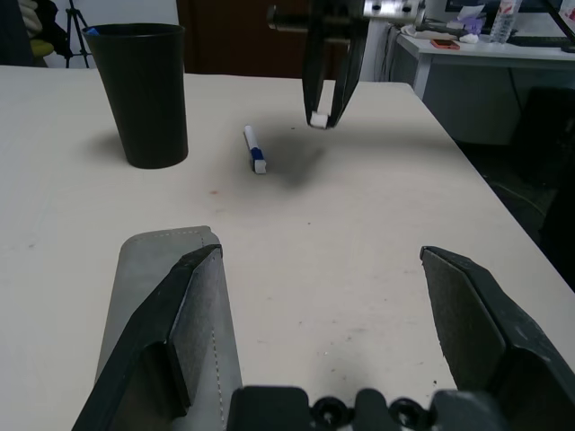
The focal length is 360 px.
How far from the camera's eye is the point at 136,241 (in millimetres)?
201

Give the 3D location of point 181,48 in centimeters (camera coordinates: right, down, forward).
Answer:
(-9.0, -14.6, 29.8)

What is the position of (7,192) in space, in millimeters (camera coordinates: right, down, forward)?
(-236, -22, 293)

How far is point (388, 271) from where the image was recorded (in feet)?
0.736

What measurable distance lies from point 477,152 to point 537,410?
2.350 meters

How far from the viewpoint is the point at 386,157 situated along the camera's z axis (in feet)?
1.201

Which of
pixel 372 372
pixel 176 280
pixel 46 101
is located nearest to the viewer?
pixel 176 280

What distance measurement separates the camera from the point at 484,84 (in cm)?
186.5

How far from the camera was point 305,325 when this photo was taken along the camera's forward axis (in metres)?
0.189

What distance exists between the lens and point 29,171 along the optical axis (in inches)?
12.76

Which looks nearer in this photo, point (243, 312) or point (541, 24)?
point (243, 312)

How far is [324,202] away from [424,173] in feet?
0.376

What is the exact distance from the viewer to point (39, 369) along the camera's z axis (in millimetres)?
164

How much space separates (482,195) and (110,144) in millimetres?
376

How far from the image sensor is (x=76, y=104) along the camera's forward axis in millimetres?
488

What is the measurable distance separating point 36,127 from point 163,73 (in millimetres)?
235

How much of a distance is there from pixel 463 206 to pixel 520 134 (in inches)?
81.88

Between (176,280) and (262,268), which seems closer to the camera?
(176,280)

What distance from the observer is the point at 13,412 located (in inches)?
5.84

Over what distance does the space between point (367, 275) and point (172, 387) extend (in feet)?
0.531

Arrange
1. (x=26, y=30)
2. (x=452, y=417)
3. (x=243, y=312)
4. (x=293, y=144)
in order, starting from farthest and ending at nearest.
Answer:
(x=26, y=30) > (x=293, y=144) > (x=243, y=312) > (x=452, y=417)

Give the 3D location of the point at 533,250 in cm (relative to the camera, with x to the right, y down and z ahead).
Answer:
(17.1, 2.2, 24.3)

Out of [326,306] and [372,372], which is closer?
[372,372]
